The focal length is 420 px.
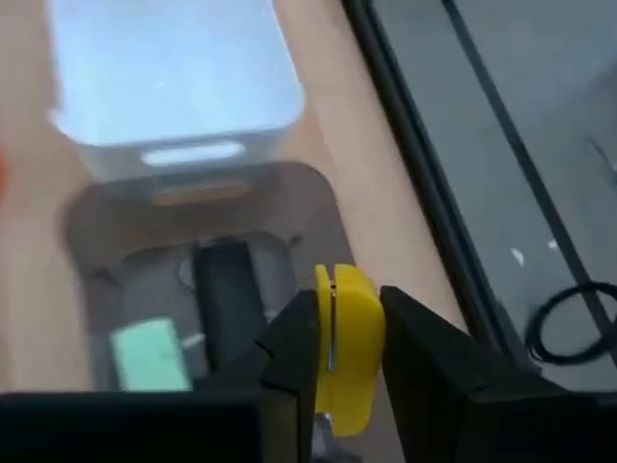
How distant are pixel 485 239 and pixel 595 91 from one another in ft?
3.66

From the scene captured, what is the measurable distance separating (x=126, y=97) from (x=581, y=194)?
1849 millimetres

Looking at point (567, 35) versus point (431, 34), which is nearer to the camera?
point (431, 34)

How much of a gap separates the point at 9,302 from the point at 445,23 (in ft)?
6.59

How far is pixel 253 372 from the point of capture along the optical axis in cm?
6.3

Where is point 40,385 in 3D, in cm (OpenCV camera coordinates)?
(-15.2, 8.7, 23.2)

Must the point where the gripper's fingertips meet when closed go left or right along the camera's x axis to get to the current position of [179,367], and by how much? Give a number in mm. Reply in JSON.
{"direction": "left", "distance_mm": 74}

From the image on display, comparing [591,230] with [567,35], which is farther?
[567,35]

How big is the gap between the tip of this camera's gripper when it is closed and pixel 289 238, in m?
0.18

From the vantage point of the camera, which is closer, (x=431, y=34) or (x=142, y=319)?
(x=142, y=319)

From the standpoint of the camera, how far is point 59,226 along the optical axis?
10.44 inches

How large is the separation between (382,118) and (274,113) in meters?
0.15

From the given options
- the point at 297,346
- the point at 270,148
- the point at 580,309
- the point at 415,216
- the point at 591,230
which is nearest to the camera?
the point at 297,346

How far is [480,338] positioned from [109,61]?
30.9 centimetres

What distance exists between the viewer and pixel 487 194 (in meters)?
1.51

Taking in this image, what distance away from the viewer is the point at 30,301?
24.5 cm

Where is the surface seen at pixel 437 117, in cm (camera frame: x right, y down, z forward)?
(49.5, -43.7, 159.6)

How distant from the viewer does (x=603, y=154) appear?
5.817 feet

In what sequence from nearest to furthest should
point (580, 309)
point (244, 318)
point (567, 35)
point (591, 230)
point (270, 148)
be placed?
point (244, 318) → point (270, 148) → point (580, 309) → point (591, 230) → point (567, 35)

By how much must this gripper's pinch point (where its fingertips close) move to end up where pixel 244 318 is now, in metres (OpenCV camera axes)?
(-0.045, 0.029, 0.121)

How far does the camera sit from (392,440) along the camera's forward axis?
0.22m

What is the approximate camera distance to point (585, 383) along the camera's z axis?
1.31 m

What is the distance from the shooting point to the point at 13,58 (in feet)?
0.98

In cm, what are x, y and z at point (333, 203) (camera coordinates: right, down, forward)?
(1.4, -1.5, 22.9)

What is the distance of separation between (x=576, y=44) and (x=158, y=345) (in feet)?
8.19

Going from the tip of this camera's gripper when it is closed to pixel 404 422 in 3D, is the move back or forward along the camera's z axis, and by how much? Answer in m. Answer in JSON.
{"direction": "back", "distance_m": 0.026}

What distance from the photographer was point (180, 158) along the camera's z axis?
0.752 feet
